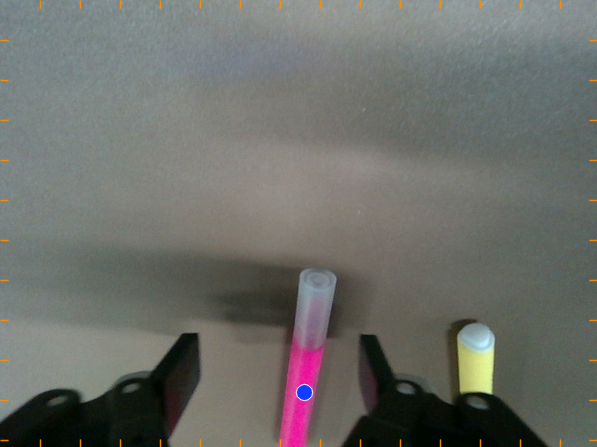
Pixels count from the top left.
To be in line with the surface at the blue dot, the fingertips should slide 12mm right.
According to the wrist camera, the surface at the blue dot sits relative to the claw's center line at 21mm down.
